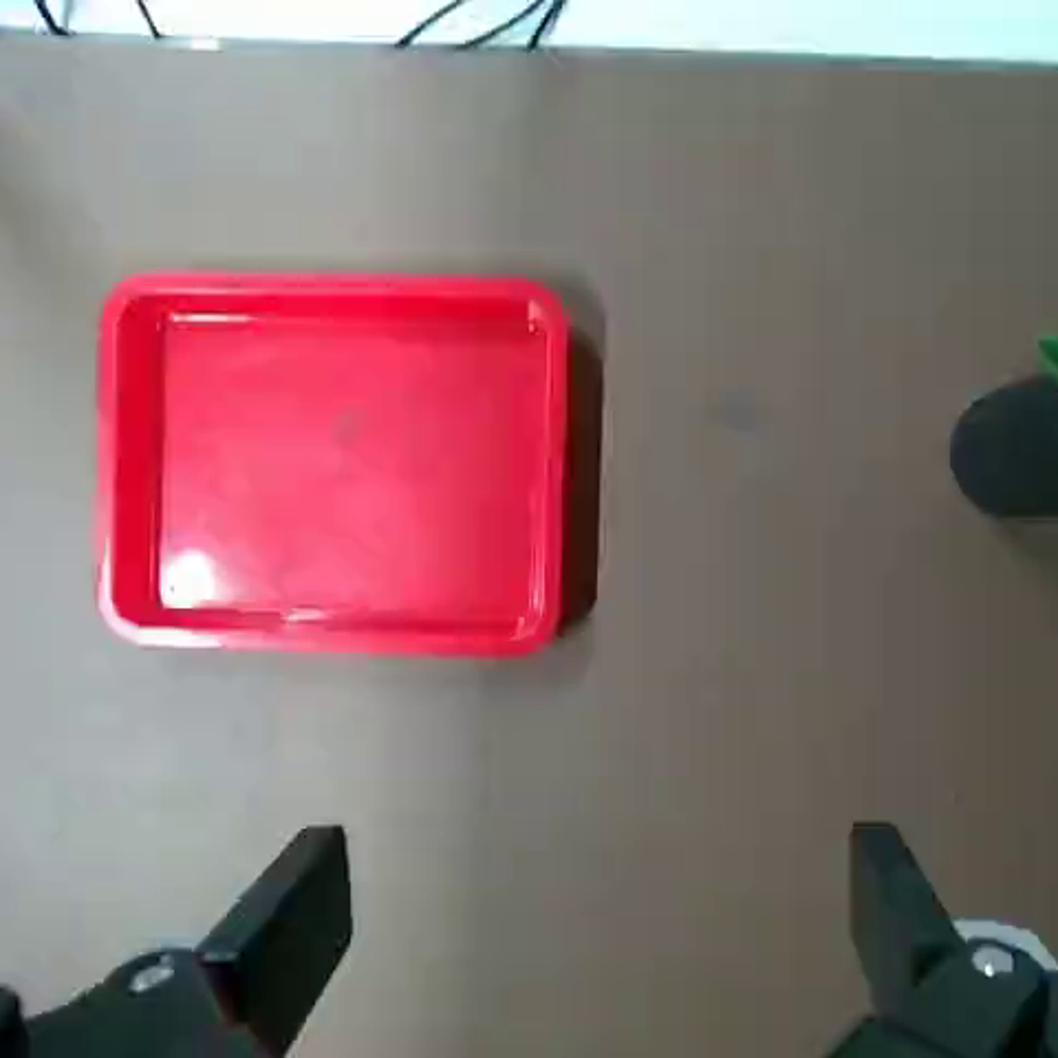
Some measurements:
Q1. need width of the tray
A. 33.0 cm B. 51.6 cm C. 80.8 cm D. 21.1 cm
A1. A

